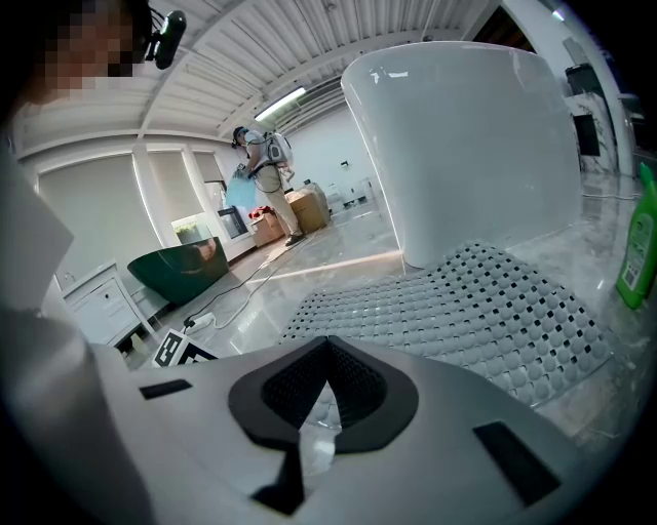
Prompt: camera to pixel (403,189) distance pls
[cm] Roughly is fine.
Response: 34 cm

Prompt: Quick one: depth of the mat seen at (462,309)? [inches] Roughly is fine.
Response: 9 in

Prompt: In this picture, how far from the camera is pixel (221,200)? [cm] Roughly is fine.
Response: 301 cm

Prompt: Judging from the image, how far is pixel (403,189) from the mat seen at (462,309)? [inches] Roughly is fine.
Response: 12 in

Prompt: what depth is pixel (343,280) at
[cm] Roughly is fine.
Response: 52 cm

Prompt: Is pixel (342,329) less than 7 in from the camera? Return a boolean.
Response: false

